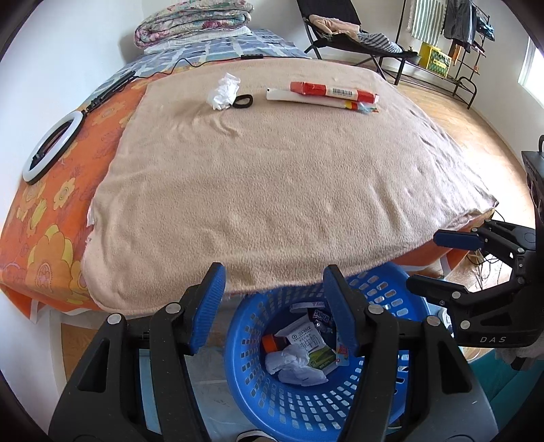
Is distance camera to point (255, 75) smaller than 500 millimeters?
yes
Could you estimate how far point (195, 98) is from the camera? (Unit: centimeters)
Estimated at 31.8 centimeters.
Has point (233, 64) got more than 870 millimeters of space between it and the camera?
no
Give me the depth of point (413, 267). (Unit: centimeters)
It's roughly 35.5 centimeters from the lens.
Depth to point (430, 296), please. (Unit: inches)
Somewhere near 4.6 inches.
